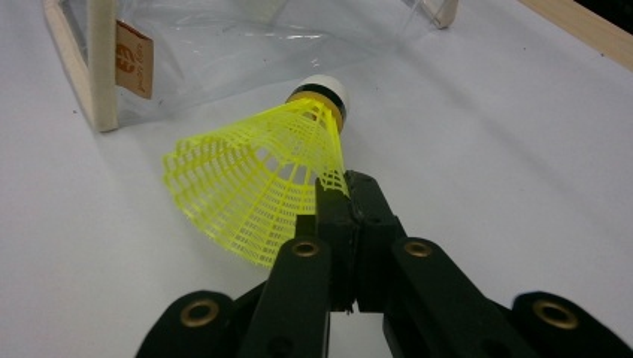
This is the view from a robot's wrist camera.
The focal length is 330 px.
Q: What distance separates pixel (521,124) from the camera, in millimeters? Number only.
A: 196
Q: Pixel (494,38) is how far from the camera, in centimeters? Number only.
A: 24.1
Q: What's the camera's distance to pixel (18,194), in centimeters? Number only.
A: 14.9
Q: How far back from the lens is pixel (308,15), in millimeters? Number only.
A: 237
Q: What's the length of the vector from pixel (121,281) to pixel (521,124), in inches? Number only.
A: 9.0
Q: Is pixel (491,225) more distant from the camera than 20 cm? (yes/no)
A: No.
